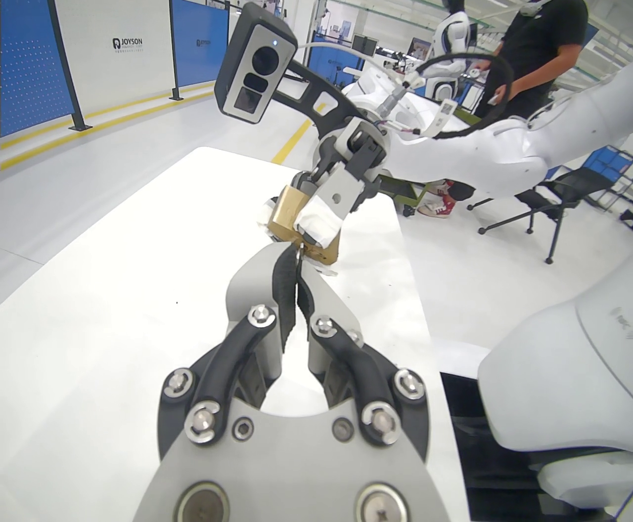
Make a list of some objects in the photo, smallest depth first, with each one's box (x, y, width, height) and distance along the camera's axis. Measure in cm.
- white partition panel: [56, 0, 118, 115], 191.7 cm
- green cart: [378, 107, 102, 110], 193.8 cm
- red sneaker: [417, 197, 38, 21], 219.2 cm
- blue partition panel: [172, 0, 57, 87], 277.1 cm
- white partition panel: [284, 0, 32, 62], 387.5 cm

